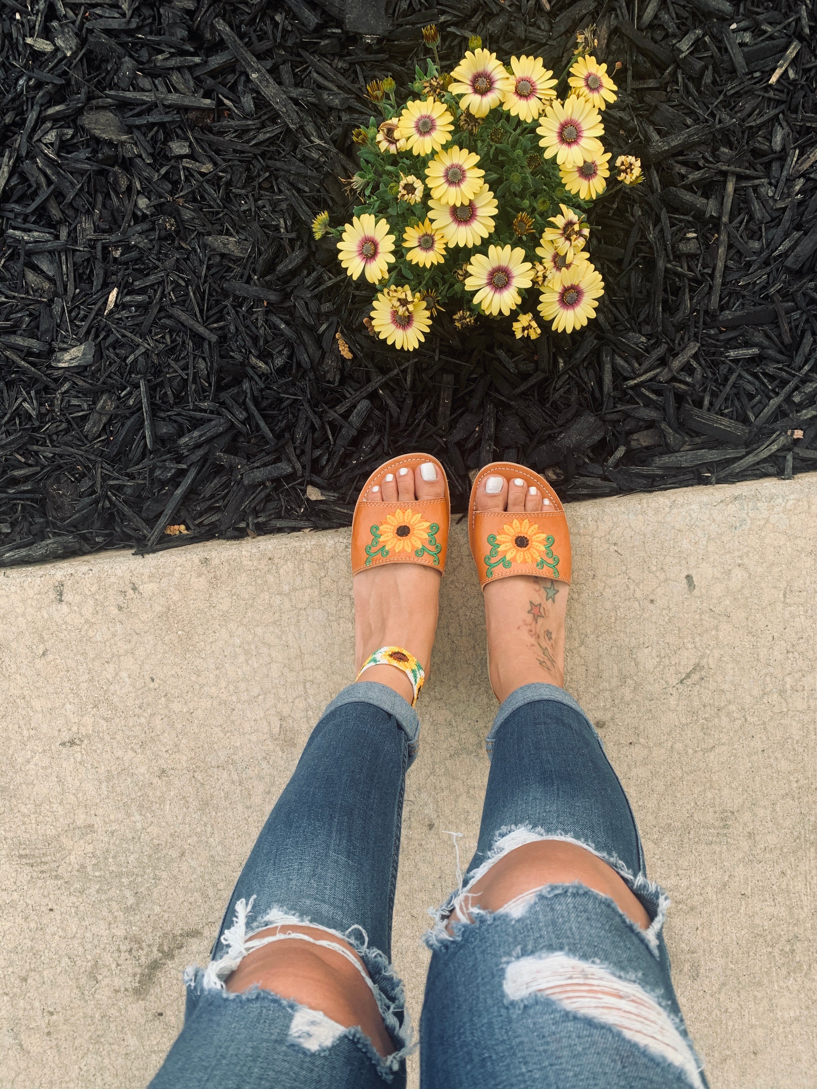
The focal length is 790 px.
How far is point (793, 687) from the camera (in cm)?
81.3
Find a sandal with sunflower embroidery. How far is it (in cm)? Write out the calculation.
Pixel: (400, 546)
Edge pixels: (404, 456), (413, 705)
Span in pixels = √((413 - 404)² + (705 - 456)²) = 249 px
Real span ≈ 25.3 cm
Distance from the camera = focal length × real span / span in pixels = 790 × 25.3 / 249 = 80.3 cm
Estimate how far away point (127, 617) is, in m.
0.824
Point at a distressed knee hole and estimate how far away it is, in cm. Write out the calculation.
Pixel: (533, 887)
Edge pixels: (430, 908), (661, 889)
Span in pixels = √((661 - 430)² + (908 - 889)²) = 232 px
Real span ≈ 15.8 cm
Distance from the camera = focal length × real span / span in pixels = 790 × 15.8 / 232 = 53.8 cm
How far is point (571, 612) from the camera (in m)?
0.828
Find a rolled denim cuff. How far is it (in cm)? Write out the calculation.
Pixel: (531, 698)
Edge pixels: (485, 738), (566, 693)
Span in pixels = √((566 - 485)² + (738 - 693)²) = 93 px
Real span ≈ 8.1 cm
Distance from the camera = focal length × real span / span in pixels = 790 × 8.1 / 93 = 68.8 cm
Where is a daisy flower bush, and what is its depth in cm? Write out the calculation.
Pixel: (483, 196)
Edge pixels: (391, 343), (577, 49)
Span in pixels = √((577 - 391)² + (343 - 49)²) = 348 px
Real span ≈ 29.0 cm
Distance from the camera = focal length × real span / span in pixels = 790 × 29.0 / 348 = 65.8 cm
